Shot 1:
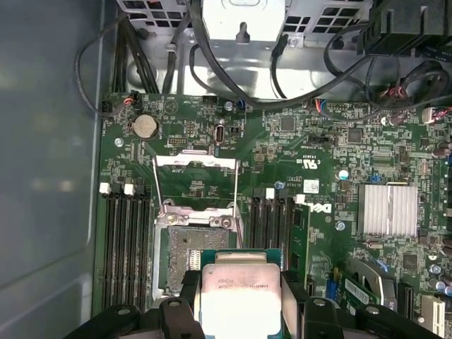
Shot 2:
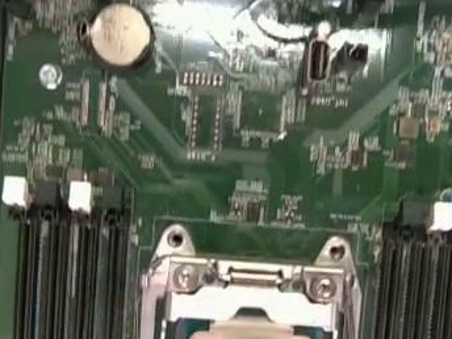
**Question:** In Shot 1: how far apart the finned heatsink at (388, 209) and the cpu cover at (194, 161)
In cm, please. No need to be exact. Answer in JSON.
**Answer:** {"answer_cm": 16}

